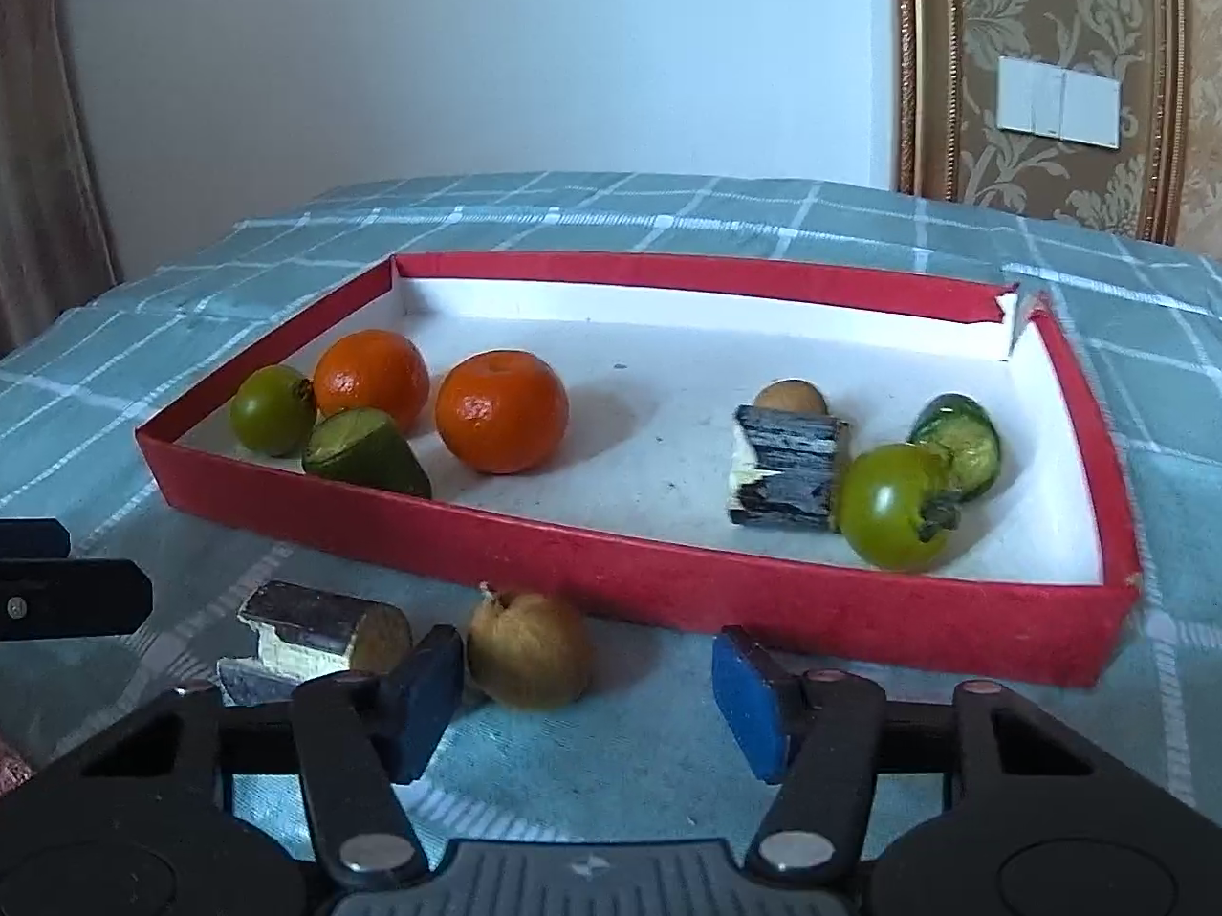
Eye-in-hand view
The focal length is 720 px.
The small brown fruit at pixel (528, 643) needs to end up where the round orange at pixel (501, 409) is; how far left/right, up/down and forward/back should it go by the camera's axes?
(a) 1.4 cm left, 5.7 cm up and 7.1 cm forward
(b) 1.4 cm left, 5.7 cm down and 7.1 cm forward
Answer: (a) 1.4 cm left, 5.7 cm up and 7.1 cm forward
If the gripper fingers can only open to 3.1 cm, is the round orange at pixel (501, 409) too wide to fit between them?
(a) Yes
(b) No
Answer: (a) Yes
